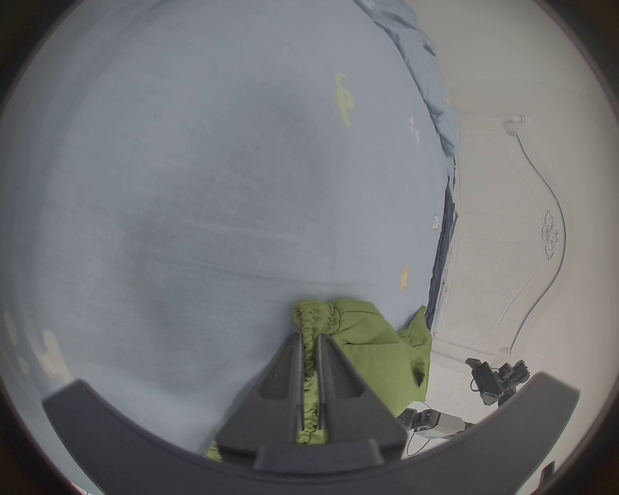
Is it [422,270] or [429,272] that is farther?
[429,272]

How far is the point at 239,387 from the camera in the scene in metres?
0.073

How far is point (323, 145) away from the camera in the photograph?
91 millimetres

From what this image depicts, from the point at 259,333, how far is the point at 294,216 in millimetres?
64

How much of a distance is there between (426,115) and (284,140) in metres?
0.477

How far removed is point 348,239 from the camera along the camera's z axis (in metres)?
0.117

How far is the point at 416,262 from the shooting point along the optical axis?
258 millimetres

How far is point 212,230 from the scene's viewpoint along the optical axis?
0.197 feet

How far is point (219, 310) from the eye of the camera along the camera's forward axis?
0.065 m

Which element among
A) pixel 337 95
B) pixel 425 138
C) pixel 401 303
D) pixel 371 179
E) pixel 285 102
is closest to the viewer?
pixel 285 102

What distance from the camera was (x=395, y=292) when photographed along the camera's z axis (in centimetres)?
20.0

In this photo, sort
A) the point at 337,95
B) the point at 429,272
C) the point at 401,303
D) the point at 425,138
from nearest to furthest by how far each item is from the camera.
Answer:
the point at 337,95 → the point at 401,303 → the point at 425,138 → the point at 429,272

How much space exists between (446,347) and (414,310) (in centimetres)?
66.3

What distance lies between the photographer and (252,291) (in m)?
0.074

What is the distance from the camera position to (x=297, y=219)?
0.086 metres

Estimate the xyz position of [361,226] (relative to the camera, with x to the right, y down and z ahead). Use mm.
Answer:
(40, -16, 127)

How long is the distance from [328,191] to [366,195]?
0.045 metres

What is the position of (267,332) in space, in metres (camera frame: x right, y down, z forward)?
(-0.023, 0.045, 0.082)

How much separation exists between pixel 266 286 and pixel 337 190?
0.072 metres

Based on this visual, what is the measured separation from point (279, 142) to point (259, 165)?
1.7 cm

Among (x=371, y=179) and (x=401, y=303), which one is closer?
(x=371, y=179)

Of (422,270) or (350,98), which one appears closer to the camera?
(350,98)

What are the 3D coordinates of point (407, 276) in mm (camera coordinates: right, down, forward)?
(148, 44, 230)
